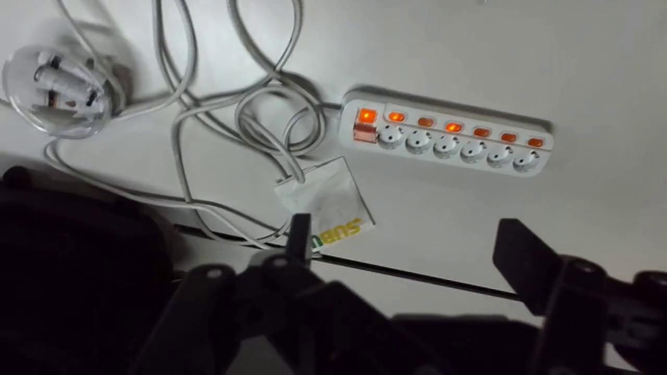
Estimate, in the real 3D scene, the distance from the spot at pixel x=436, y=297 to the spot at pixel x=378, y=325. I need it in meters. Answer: Approximately 0.758 m.
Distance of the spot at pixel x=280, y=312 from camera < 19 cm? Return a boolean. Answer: True
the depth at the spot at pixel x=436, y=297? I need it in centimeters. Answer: Approximately 78.9 cm.
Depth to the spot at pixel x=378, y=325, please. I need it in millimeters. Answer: Approximately 84 mm.
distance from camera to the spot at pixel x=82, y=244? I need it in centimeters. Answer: Approximately 57.8 cm.
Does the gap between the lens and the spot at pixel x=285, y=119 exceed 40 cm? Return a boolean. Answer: True
